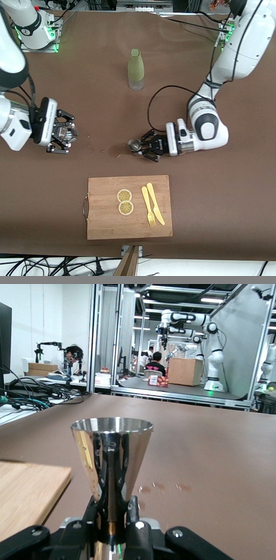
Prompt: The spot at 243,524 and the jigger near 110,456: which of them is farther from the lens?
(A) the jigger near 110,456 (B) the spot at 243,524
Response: B

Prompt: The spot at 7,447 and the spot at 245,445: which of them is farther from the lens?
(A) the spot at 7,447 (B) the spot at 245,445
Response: B

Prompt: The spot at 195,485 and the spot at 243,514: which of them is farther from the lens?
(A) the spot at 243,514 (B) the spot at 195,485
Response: B

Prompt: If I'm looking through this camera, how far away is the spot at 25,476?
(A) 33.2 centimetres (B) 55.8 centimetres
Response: A

